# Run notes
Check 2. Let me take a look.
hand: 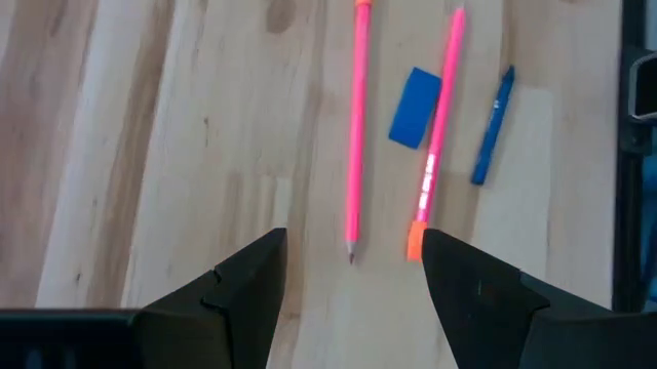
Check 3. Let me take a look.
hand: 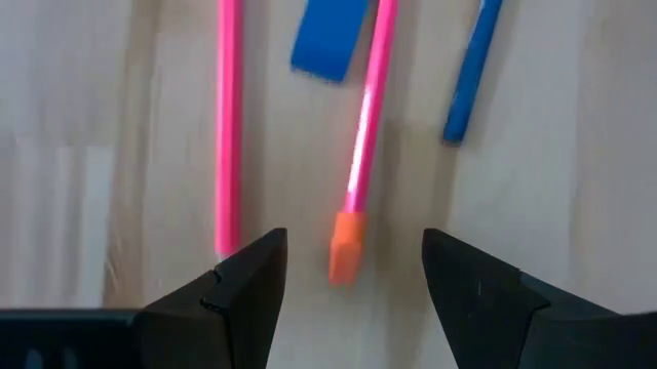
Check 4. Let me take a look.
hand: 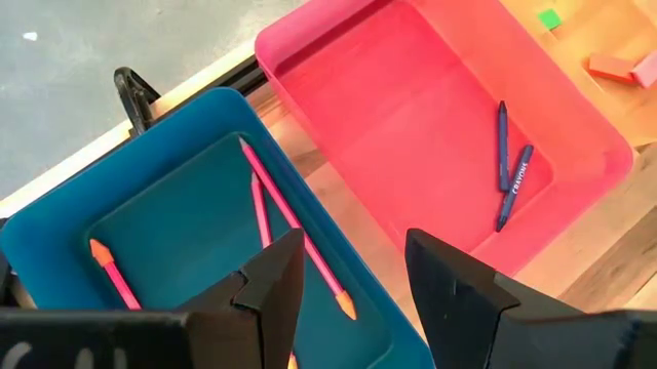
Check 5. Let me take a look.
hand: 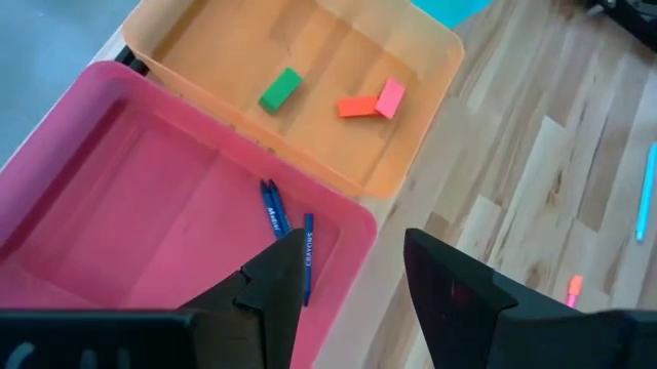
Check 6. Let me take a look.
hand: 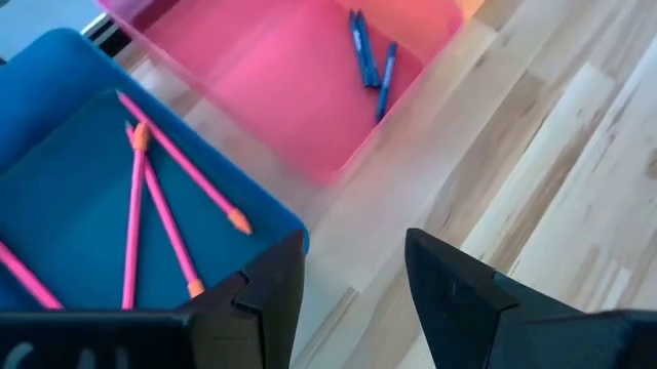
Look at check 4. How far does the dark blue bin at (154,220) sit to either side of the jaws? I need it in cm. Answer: left 16.3 cm
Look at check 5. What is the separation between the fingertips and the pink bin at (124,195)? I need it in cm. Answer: 26.5 cm
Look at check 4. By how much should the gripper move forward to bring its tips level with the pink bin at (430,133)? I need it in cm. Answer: 21.4 cm
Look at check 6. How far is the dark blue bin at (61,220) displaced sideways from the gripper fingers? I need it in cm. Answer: left 23.6 cm
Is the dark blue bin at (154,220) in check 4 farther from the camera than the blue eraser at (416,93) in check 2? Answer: yes
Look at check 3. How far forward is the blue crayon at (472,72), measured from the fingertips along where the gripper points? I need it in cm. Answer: 3.9 cm
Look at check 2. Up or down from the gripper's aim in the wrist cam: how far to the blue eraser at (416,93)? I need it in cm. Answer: up 3.9 cm
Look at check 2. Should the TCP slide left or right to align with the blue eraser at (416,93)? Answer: right
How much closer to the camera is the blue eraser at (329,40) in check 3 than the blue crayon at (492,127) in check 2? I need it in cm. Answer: 10.2 cm
